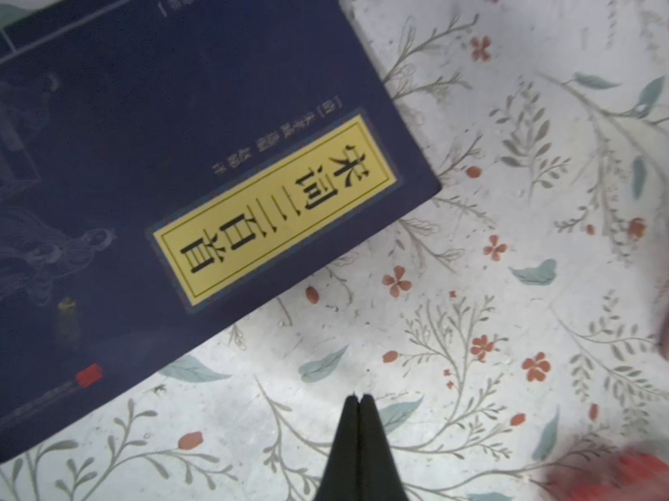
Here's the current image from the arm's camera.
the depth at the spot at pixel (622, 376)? Maybe 15.1 cm.
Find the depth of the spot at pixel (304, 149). Roughly 11.4 cm.
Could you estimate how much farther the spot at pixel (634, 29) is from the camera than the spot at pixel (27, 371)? Something like 2.5 cm.
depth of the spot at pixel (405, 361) Roughly 14.2 cm from the viewpoint.
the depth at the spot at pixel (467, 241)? The spot at pixel (467, 241) sits about 13.9 cm away.
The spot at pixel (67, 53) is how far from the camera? Close to 11.2 cm.
